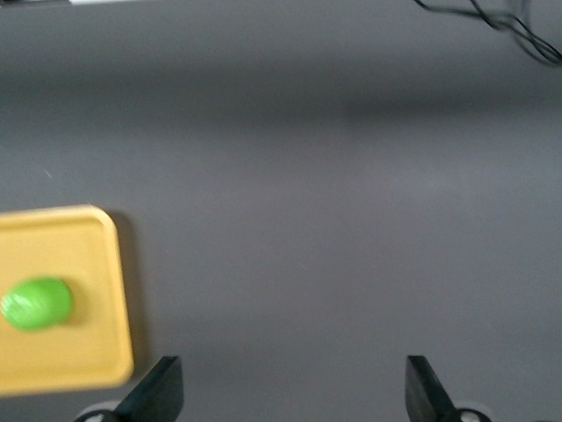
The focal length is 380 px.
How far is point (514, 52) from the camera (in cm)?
54.8
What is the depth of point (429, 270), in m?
0.573
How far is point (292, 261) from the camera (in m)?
0.576
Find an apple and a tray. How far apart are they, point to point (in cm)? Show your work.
Apple: pixel (36, 303), depth ≈ 52.3 cm
Tray: pixel (107, 293), depth ≈ 58.5 cm
Offset across the image ≈ 6.6 cm
Depth offset = 58.5 − 52.3 = 6.2 cm
Straight-line distance = √(offset across the image² + depth offset²) = √(6.6² + 6.2²) = 9.1 cm
